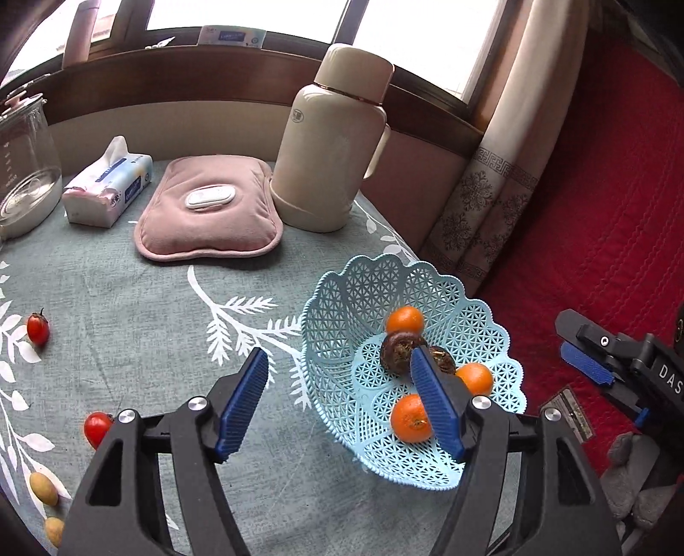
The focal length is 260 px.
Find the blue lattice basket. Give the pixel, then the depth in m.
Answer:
(342, 300), 0.234 m

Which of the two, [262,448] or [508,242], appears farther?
[508,242]

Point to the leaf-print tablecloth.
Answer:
(128, 300)

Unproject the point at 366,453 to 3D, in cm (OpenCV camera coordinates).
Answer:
(1.7, 10.7, 13.9)

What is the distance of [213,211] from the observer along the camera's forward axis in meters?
0.260

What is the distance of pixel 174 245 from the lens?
227 millimetres

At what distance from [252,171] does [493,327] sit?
35.7 cm

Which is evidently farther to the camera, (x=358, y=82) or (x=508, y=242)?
(x=508, y=242)

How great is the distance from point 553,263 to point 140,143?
48.25 inches

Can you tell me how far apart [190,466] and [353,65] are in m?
0.342

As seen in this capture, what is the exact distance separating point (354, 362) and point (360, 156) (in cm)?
23.9

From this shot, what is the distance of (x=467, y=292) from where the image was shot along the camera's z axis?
3.098 ft

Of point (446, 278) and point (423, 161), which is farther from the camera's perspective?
point (423, 161)

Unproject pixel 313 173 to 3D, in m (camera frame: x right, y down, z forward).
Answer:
(-0.032, -0.132, 0.302)

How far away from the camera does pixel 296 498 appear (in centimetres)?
13.2

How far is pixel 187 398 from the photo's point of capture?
0.155 meters

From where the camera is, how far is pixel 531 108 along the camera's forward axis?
1.634 ft

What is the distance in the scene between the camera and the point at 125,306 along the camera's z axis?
0.179 m

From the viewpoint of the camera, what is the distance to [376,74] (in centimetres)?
23.3
